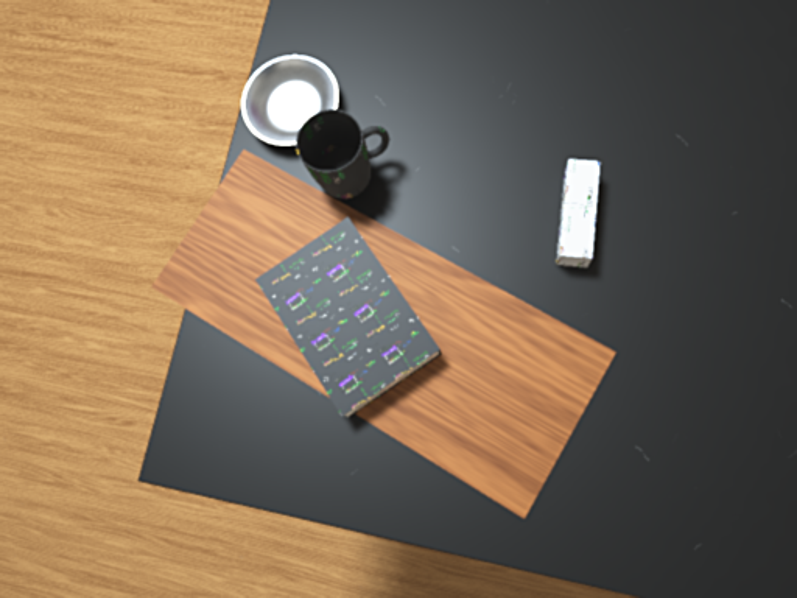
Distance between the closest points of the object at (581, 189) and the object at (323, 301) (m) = 0.174
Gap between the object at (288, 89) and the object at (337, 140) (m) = 0.017
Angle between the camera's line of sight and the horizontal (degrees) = 75
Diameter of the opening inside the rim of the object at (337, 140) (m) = 0.076
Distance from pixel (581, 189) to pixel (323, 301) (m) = 0.330
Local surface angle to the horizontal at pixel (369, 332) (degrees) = 0
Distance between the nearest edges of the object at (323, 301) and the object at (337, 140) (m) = 0.035
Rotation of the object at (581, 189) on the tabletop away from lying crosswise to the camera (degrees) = 82
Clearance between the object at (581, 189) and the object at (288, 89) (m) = 0.298
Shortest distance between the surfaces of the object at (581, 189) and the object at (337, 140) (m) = 0.216
